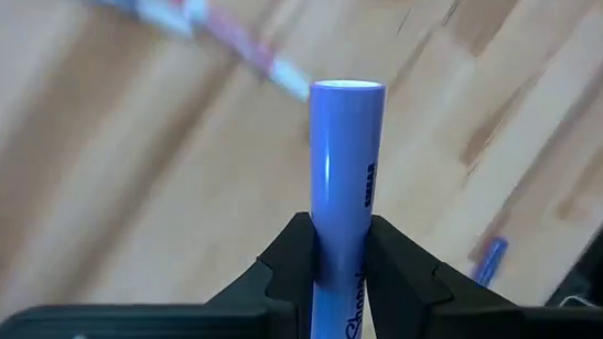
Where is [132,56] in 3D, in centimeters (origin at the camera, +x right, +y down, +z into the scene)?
(-9.7, -6.5, 20.8)

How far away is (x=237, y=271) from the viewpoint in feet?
0.791

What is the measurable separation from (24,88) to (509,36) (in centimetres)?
30.5

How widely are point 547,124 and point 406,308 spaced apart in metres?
0.259

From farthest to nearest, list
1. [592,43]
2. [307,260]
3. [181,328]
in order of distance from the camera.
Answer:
1. [592,43]
2. [307,260]
3. [181,328]

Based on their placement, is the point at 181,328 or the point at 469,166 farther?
the point at 469,166

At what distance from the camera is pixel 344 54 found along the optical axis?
8.94 inches

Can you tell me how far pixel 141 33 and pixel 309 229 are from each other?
175mm

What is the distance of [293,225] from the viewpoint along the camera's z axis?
97mm

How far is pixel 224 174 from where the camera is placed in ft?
0.750

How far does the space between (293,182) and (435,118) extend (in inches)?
4.23

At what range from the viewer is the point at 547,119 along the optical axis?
258 millimetres

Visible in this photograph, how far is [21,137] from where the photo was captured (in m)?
0.207

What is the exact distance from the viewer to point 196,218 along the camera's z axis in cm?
23.1

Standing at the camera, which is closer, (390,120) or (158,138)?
(158,138)

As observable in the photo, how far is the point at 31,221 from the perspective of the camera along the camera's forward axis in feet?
0.706

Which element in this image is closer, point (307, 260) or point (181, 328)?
point (181, 328)

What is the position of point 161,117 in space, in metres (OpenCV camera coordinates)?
(-0.084, -0.031, 0.217)

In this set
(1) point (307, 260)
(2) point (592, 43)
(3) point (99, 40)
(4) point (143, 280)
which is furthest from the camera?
(2) point (592, 43)

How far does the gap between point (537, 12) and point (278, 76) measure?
187mm

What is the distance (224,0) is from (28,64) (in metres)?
0.114

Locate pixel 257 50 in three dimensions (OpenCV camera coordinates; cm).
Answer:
(-2.7, -7.3, 21.8)

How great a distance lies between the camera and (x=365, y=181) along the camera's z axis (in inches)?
3.27
